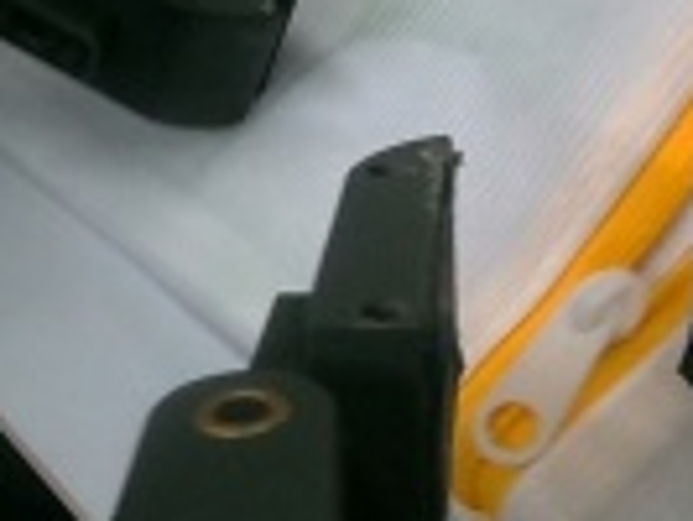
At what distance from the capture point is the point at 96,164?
0.559ft

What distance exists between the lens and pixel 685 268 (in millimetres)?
122

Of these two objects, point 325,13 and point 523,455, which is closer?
point 523,455

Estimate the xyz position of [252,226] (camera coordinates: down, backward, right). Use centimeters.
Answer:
(-0.5, -15.3, -1.2)

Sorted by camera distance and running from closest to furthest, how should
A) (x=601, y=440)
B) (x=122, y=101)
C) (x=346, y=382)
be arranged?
(x=346, y=382), (x=601, y=440), (x=122, y=101)

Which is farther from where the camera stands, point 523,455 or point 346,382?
point 523,455

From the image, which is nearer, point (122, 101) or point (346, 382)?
point (346, 382)

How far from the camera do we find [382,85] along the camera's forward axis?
0.153 m

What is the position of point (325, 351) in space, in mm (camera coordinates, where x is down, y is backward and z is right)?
(6, -73, -1)

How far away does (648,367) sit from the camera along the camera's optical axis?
0.120 meters

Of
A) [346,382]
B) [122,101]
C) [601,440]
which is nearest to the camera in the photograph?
[346,382]

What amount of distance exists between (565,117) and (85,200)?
0.071 m

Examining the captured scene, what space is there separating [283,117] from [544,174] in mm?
41

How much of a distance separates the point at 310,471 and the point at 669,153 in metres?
0.078

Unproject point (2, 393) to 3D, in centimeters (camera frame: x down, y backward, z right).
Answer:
(1.8, -16.2, -4.5)

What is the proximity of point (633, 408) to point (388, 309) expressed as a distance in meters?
0.053

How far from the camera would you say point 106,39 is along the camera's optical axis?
0.489 ft

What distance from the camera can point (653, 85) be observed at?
0.434 feet

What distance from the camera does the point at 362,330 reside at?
0.073 metres

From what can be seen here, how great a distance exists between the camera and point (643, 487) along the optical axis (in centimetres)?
11.3

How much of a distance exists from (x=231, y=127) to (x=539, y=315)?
5.6 centimetres

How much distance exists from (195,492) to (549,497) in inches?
2.53

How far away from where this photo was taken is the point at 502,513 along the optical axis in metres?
0.121
